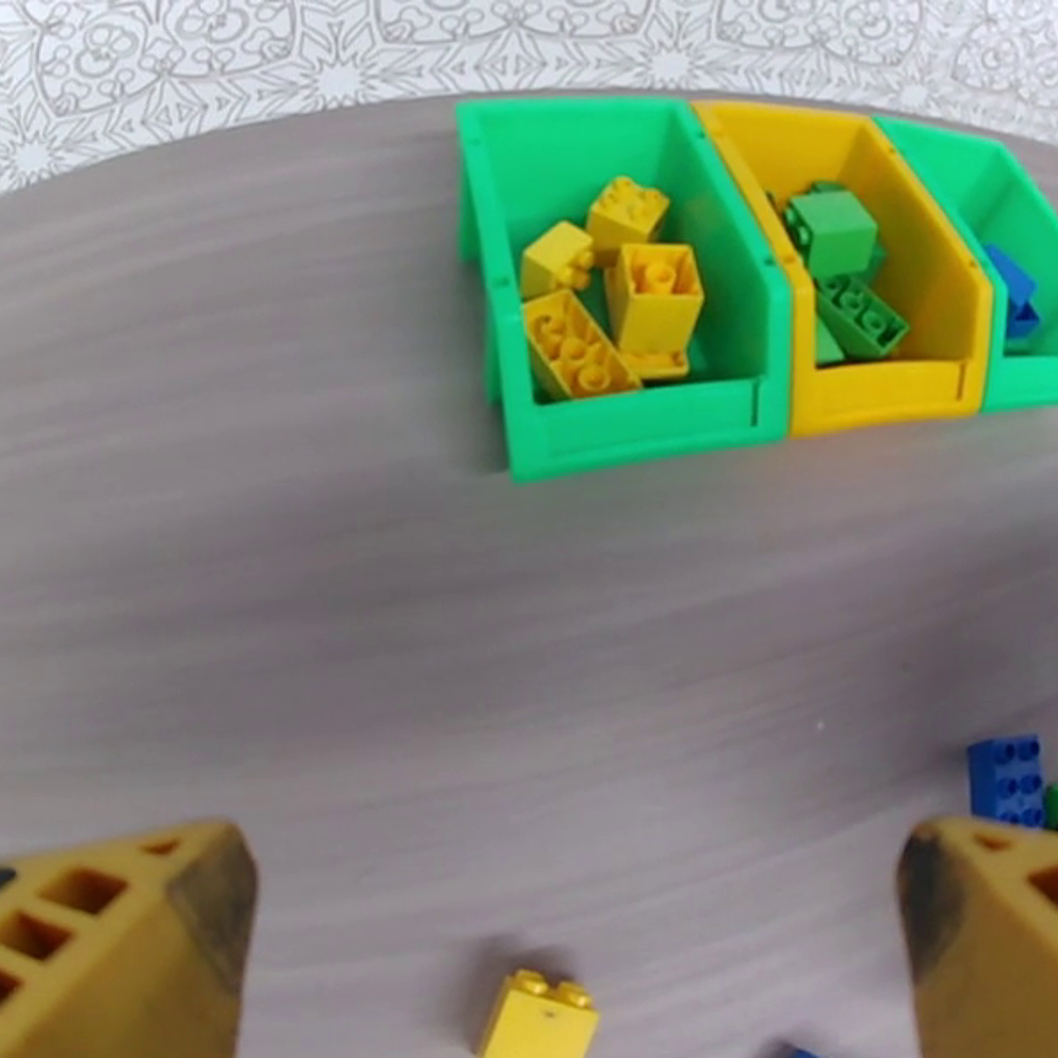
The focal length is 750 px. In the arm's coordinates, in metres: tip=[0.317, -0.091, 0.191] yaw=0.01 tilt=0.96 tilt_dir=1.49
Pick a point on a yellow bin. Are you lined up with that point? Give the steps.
Yellow bin: at (776, 148)
Going straight down, the gripper lands at: (500, 874)
Error right in the image ≈ 0.135 m
Error up in the image ≈ 0.354 m
Image right, in the arm's axes = (cos(yaw), sin(yaw)) = (cos(0.01), sin(0.01)) = (1.000, 0.010)
Image up, in the arm's axes = (-sin(yaw), cos(yaw)) = (-0.010, 1.000)
Move = error right * image right + error up * image up = 0.135 * (1.000, 0.010) + 0.354 * (-0.010, 1.000) = (0.131, 0.355) m
Goal = tip + move = (0.317, -0.091) + (0.131, 0.355) = (0.448, 0.264) m
Distance to move = sqrt(0.131^2 + 0.355^2) = 0.378 m
Lined up (within 0.02 m)? 0.378 >= 0.02, so no
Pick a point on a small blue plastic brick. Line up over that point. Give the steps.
Small blue plastic brick: at (1007, 785)
Going straight down, the gripper lands at: (500, 874)
Error right in the image ≈ 0.218 m
Error up in the image ≈ 0.019 m
Image right, in the arm's axes = (cos(yaw), sin(yaw)) = (cos(0.01), sin(0.01)) = (1.000, 0.010)
Image up, in the arm's axes = (-sin(yaw), cos(yaw)) = (-0.010, 1.000)
Move = error right * image right + error up * image up = 0.218 * (1.000, 0.010) + 0.019 * (-0.010, 1.000) = (0.218, 0.021) m
Goal = tip + move = (0.317, -0.091) + (0.218, 0.021) = (0.535, -0.070) m
Distance to move = sqrt(0.218^2 + 0.021^2) = 0.219 m
Lined up before moving (within 0.02 m)? 0.219 >= 0.02, so no
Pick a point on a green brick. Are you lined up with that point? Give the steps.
Green brick: at (829, 226)
Going straight down, the gripper lands at: (500, 874)
Error right in the image ≈ 0.147 m
Error up in the image ≈ 0.282 m
Image right, in the arm's axes = (cos(yaw), sin(yaw)) = (cos(0.01), sin(0.01)) = (1.000, 0.010)
Image up, in the arm's axes = (-sin(yaw), cos(yaw)) = (-0.010, 1.000)
Move = error right * image right + error up * image up = 0.147 * (1.000, 0.010) + 0.282 * (-0.010, 1.000) = (0.144, 0.283) m
Goal = tip + move = (0.317, -0.091) + (0.144, 0.283) = (0.461, 0.192) m
Distance to move = sqrt(0.144^2 + 0.283^2) = 0.318 m
Lined up (within 0.02 m)? 0.318 >= 0.02, so no
